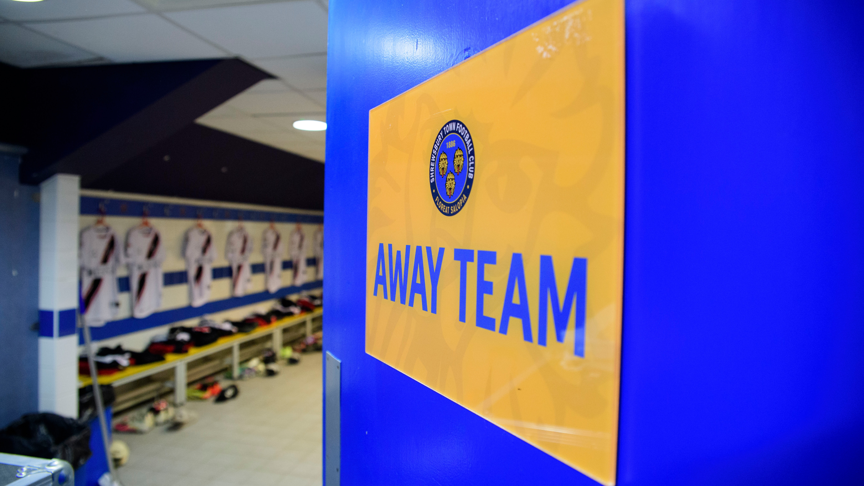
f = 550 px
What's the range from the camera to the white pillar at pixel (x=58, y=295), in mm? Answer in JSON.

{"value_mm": 3810}

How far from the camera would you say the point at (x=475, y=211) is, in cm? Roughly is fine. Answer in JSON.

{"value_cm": 139}

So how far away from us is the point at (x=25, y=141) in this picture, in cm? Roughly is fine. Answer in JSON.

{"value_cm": 364}

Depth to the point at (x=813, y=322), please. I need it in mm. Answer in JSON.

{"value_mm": 1117}

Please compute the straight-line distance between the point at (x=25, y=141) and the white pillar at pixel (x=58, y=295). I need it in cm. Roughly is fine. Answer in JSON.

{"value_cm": 105}

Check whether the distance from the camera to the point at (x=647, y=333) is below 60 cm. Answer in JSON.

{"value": false}

